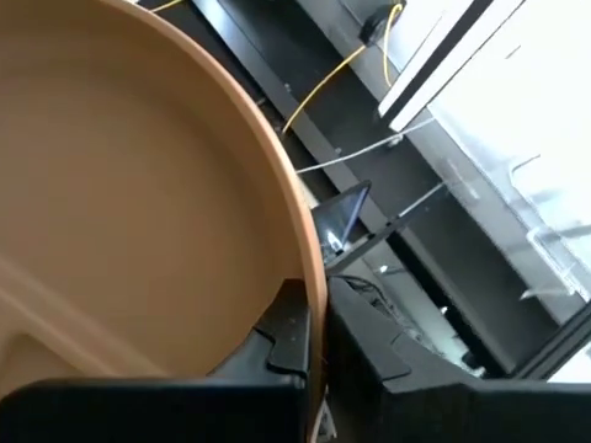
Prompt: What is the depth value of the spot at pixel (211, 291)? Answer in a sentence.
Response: The camera is 121 mm from the spot at pixel (211, 291).

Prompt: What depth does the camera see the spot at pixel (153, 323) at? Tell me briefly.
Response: 122 mm from the camera.

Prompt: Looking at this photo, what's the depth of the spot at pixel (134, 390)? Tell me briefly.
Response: 34 mm or so.

